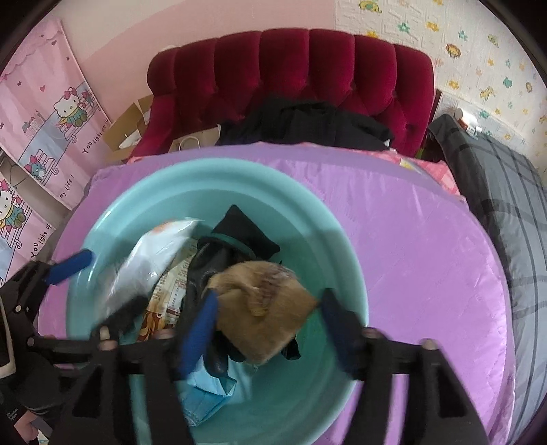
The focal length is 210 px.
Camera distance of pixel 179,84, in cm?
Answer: 66.1 centimeters.
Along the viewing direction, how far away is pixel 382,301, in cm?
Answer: 19.1 centimeters.
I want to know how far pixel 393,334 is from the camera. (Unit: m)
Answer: 0.173 meters.
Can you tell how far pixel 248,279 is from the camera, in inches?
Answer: 5.2 inches.
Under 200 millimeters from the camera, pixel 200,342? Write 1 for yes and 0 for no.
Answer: 1
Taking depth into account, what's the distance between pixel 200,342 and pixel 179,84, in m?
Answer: 0.976 meters.
